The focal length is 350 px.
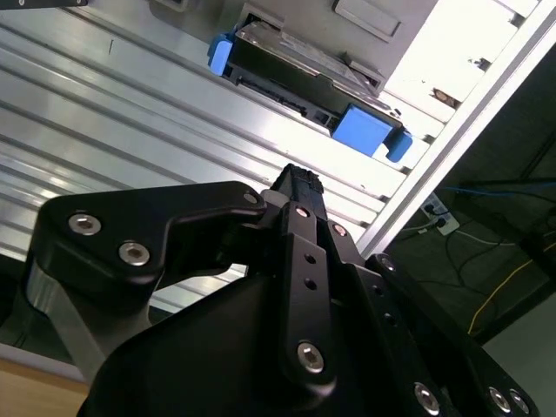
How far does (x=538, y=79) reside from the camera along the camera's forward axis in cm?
105.8

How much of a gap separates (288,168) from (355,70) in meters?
0.149

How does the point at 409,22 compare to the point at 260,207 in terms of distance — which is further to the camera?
the point at 409,22

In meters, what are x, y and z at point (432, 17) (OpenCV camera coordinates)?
(0.133, -0.163, 0.292)

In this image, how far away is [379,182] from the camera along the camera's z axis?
14.96 inches

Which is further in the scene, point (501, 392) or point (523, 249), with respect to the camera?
point (523, 249)

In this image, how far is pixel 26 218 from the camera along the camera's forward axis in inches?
16.43

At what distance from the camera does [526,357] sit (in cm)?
149.2

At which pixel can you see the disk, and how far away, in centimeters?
(295, 70), 17.3 centimeters

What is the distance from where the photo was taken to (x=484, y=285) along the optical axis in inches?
60.66

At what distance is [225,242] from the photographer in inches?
4.34

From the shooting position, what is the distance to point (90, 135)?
359mm

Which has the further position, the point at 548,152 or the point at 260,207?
the point at 548,152

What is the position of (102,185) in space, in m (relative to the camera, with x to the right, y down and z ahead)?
(-0.201, -0.026, 0.392)

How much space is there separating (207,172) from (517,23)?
0.321m

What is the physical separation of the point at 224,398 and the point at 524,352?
6.283 feet

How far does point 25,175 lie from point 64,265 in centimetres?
40.4

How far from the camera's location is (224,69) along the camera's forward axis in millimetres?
175
